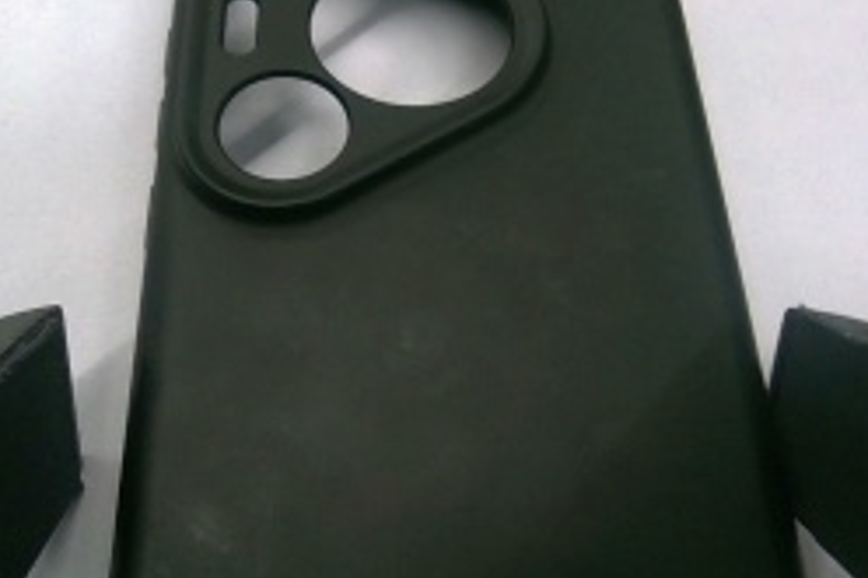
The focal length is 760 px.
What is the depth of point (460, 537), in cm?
8.1
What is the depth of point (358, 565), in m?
0.078
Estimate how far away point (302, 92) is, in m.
0.120
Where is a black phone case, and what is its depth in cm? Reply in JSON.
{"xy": [456, 534], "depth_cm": 8.3}
